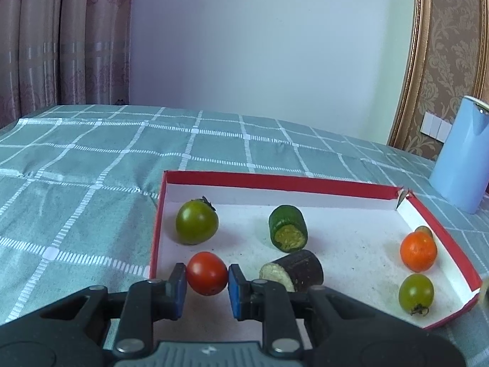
<question>A crop window is centered on the smooth orange at (418, 250). To re-center it on the red tomato at (207, 272), which way should it slide, left or right?</question>
<answer>left</answer>
<question>If the photo were rotated 180 degrees, would the smooth orange at (418, 250) be to the right or left of the red tomato at (207, 272)?</question>
<answer>left</answer>
